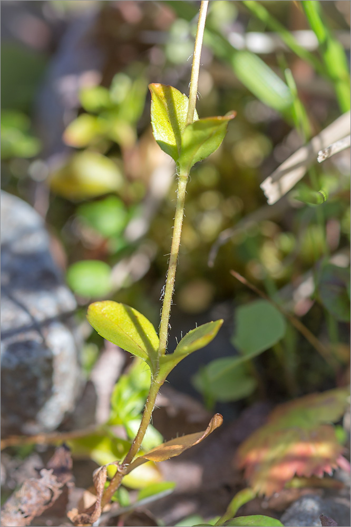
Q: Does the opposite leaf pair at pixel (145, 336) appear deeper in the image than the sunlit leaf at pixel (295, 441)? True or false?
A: false
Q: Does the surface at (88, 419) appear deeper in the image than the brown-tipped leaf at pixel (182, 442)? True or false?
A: true
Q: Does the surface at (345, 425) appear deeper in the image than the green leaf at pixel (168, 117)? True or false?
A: true
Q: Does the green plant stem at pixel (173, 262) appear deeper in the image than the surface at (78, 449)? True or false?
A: false
